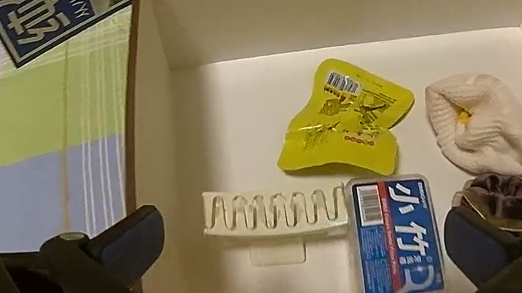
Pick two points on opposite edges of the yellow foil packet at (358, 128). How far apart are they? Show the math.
Actual size: about 7.6 cm
Opposite edges: (300, 111), (395, 139)
Size in pixels = sqrt((395 - 300)^2 + (139 - 111)^2) = 99 px
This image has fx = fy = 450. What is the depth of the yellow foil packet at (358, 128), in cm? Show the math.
Distance = focal length * actual size / size in pixels = 450 * 7.6 / 99 = 34.5 cm
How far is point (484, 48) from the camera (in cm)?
40.3
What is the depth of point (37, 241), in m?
0.276
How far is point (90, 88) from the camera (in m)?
0.358
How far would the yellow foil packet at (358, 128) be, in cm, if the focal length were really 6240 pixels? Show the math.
Distance = focal length * actual size / size in pixels = 6240 * 7.6 / 99 = 479.0 cm
